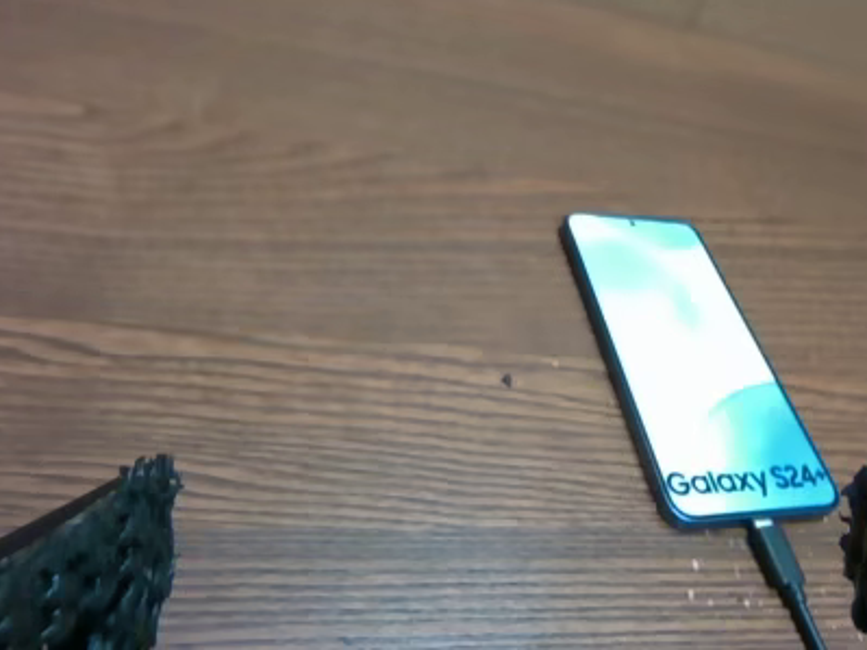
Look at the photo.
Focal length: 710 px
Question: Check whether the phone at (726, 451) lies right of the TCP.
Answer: yes

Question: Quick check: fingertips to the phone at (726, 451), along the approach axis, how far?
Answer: 0.136 meters more.

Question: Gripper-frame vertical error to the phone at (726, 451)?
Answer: Go 0.109 meters down.

